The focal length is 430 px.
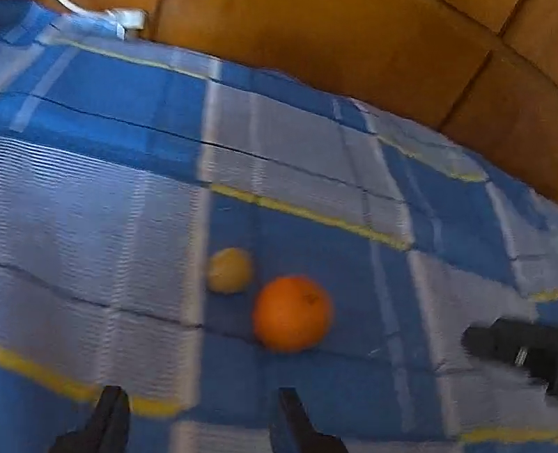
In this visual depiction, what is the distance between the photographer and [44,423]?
0.449 ft

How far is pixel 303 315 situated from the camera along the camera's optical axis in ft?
0.685

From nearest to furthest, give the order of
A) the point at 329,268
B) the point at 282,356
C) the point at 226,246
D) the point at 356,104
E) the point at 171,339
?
1. the point at 171,339
2. the point at 282,356
3. the point at 226,246
4. the point at 329,268
5. the point at 356,104

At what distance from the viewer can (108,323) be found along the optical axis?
18.9cm

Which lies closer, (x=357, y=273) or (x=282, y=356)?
(x=282, y=356)

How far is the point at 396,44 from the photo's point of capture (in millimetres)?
475

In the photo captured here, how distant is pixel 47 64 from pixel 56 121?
0.091 metres

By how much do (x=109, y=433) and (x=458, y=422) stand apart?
0.239 m

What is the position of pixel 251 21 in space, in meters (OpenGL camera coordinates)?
(-0.022, 0.230, -0.441)

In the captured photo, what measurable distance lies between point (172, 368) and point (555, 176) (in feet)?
2.380

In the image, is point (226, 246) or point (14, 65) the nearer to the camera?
point (226, 246)

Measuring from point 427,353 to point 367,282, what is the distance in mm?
65

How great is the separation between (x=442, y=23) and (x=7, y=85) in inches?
18.42

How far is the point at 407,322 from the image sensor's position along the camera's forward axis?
0.285 metres

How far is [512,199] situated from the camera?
541 millimetres

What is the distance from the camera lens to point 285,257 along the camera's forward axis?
0.902 ft

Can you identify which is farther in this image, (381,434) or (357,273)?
(357,273)

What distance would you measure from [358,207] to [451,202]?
15.3 cm

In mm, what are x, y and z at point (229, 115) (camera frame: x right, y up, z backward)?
(-40, 96, -362)

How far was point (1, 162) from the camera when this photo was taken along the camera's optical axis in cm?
22.0

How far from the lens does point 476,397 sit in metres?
0.264

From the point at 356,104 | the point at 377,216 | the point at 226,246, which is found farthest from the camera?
the point at 356,104

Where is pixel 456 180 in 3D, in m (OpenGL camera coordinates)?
(0.214, 0.059, -0.483)
